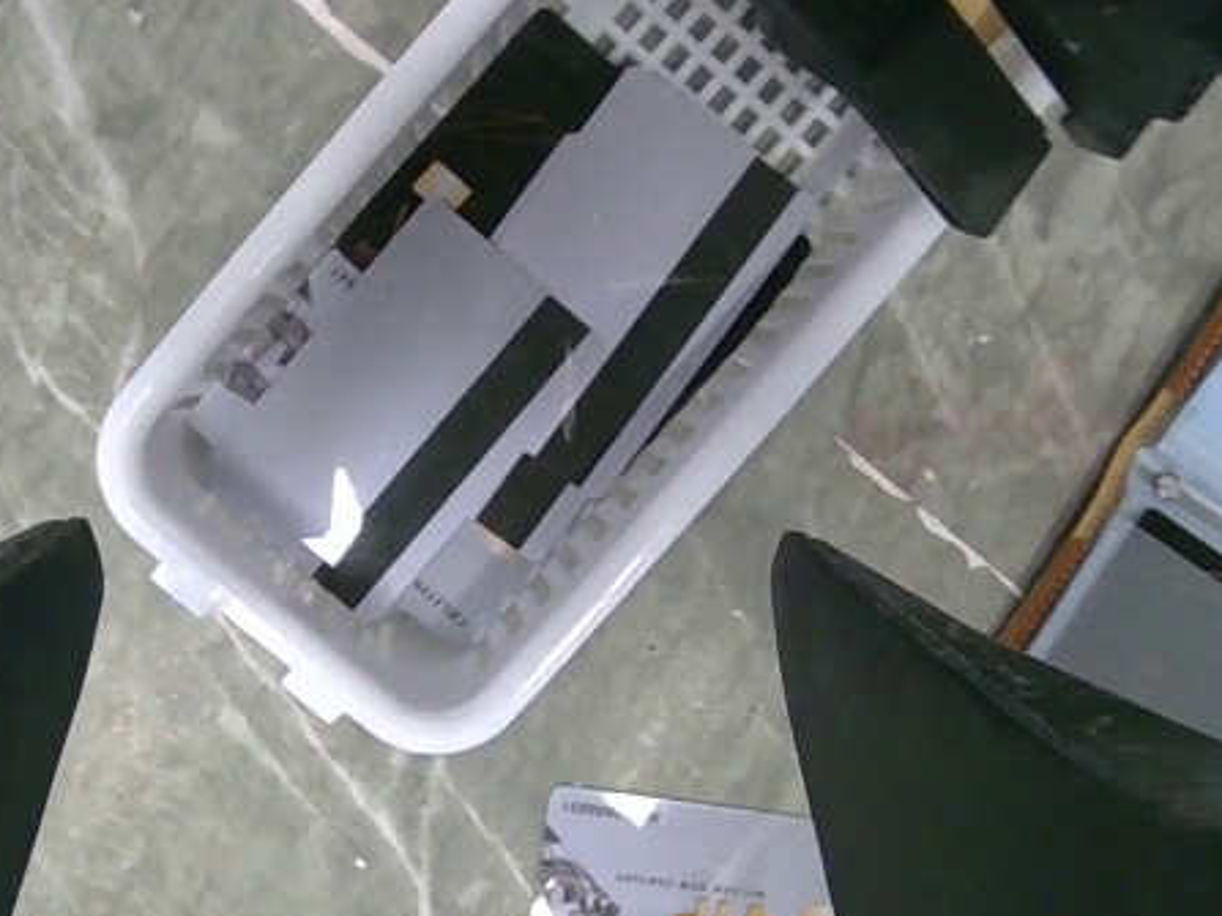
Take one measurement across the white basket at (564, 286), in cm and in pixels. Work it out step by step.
Physical size ≈ 10.7 cm
Endpoints: (360, 109), (752, 449)
Apparent size = √((752 − 360)² + (449 − 109)²) = 519 px
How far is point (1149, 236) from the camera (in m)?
0.295
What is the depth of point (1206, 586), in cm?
29.0
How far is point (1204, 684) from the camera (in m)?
0.292
